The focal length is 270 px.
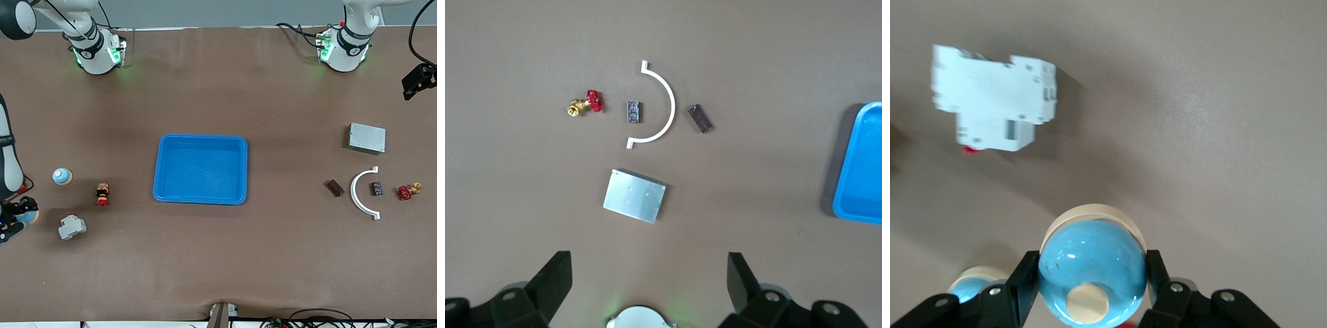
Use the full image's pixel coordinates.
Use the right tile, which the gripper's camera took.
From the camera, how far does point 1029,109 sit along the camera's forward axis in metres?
0.185

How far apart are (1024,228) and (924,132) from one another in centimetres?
12.2

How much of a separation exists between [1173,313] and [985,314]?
2.61 inches

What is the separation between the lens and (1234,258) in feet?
0.803

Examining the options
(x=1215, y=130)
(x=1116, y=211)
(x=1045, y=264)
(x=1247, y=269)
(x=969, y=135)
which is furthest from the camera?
(x=1247, y=269)

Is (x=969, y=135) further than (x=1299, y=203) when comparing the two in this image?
No

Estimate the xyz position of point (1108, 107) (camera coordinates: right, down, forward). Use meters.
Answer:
(-0.001, -0.046, 0.214)

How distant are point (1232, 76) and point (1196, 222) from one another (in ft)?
0.414

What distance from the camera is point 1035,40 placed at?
20.3 cm

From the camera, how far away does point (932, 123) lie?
0.225 m

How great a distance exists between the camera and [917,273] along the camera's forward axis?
26.9 centimetres

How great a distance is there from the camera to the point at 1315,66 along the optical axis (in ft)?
0.646

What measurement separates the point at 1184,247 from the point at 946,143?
232mm

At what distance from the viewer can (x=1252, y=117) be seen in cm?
21.0

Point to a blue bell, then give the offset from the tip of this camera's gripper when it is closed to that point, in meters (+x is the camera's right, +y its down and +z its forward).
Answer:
(1091, 270), offset (0.002, -0.011, -0.042)

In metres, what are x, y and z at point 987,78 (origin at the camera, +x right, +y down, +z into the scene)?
(-0.084, -0.059, 0.179)

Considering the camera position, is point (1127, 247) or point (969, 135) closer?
point (1127, 247)

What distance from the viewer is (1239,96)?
0.206m
